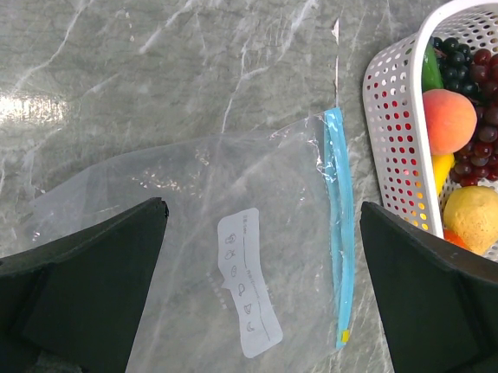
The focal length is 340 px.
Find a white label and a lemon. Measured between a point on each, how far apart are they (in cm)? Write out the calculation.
White label: at (261, 330), depth ≈ 28.3 cm
Lemon: at (476, 213), depth ≈ 40.8 cm
Difference across the image ≈ 26.9 cm
Depth difference = 40.8 - 28.3 = 12.5 cm
Distance = √(difference across the image² + depth difference²) = √(26.9² + 12.5²) = 29.7 cm
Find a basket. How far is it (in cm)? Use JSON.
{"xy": [486, 20], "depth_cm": 38.7}
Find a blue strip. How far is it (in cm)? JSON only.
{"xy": [335, 154], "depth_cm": 32.2}
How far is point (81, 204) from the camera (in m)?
0.23
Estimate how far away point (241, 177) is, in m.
0.30
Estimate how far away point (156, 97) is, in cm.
25.3
